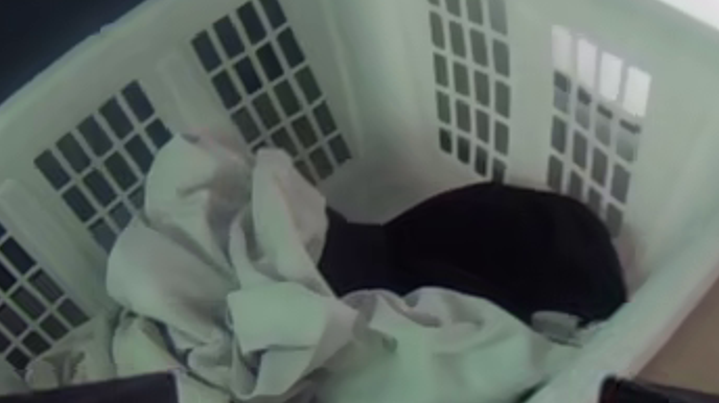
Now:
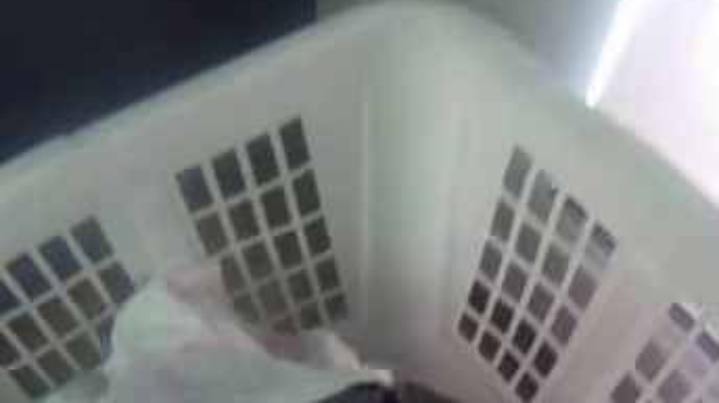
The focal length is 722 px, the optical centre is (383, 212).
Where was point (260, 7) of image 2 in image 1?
out of view
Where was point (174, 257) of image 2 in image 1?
[201, 111]
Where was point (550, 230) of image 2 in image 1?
[465, 20]
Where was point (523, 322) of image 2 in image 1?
[477, 112]
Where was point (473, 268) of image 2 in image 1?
[432, 84]
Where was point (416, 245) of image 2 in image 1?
[389, 83]
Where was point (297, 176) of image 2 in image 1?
[280, 33]
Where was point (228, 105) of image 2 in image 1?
out of view
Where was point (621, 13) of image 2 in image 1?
out of view
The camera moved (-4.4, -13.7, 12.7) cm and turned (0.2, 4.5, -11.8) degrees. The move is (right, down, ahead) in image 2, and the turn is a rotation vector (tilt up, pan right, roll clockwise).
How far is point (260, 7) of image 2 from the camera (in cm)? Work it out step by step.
In image 1: out of view, so can't triangulate
Estimated depth ≈ 109.9 cm
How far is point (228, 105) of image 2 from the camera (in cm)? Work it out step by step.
In image 1: out of view, so can't triangulate
Estimated depth ≈ 37.5 cm
